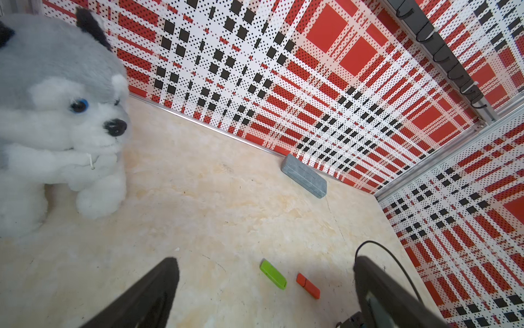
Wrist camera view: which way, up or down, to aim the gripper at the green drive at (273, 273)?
down

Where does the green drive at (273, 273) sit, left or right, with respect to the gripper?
right

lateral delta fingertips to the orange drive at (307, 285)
9 cm to the right

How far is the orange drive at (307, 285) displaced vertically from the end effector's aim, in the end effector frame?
29 cm down

